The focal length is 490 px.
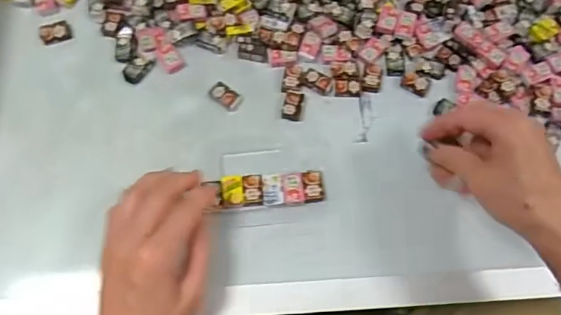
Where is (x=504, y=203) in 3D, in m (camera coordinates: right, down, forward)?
(0.149, 0.030, 0.329)

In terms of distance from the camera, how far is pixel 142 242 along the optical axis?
1.079 ft

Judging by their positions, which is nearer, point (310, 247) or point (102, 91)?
point (310, 247)

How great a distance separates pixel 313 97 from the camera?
45.1 centimetres

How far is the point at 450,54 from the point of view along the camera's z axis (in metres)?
0.462

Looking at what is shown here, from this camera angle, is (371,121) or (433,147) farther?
(371,121)

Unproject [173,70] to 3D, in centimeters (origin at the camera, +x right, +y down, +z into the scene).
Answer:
(-9.9, -8.0, 45.7)

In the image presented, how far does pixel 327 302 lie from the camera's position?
0.385m

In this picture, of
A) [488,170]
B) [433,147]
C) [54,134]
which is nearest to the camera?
[488,170]

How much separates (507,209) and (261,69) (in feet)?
0.799

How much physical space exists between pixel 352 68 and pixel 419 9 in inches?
3.48

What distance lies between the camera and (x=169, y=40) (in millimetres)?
458

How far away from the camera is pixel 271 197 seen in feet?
1.352

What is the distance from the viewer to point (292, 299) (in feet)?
1.271

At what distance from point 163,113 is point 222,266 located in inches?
5.92

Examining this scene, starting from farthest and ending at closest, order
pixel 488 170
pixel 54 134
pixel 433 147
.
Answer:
pixel 54 134
pixel 433 147
pixel 488 170

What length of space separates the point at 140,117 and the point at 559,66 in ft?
1.259

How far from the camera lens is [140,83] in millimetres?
451

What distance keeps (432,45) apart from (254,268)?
266 mm

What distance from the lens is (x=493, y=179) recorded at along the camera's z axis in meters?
0.336

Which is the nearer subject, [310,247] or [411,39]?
[310,247]

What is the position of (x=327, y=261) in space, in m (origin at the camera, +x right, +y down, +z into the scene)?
(0.038, 0.084, 0.400)

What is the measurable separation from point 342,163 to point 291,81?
0.088 m
